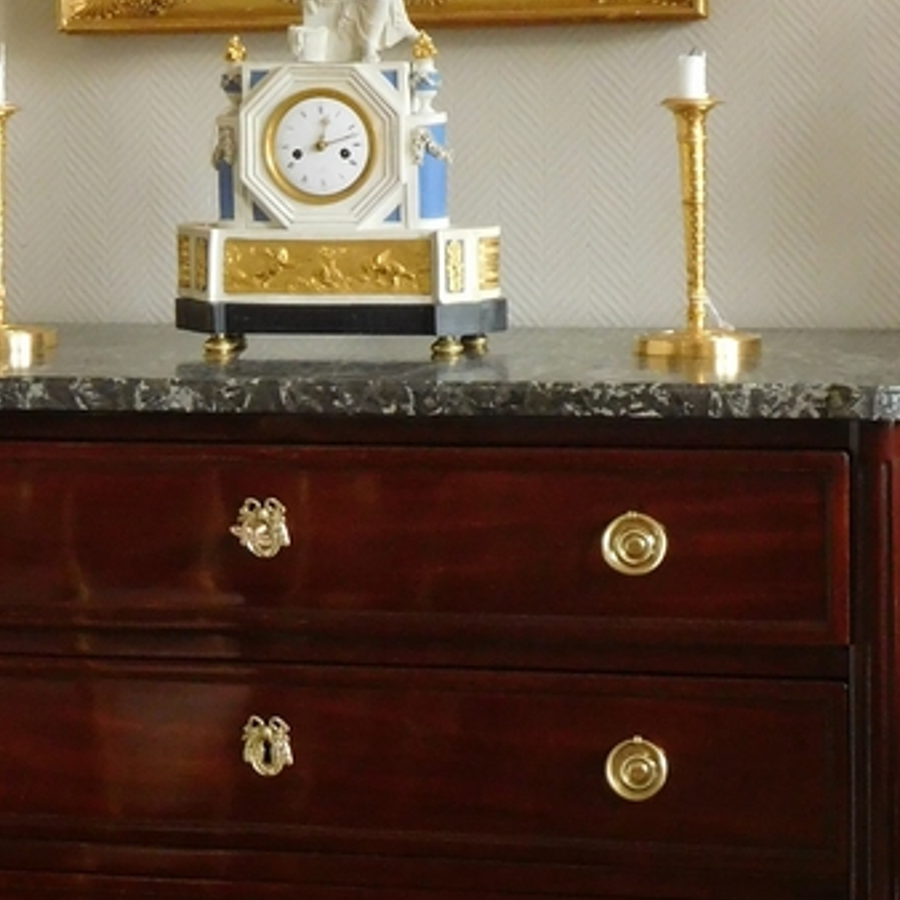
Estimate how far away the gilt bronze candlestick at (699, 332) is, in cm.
255.7
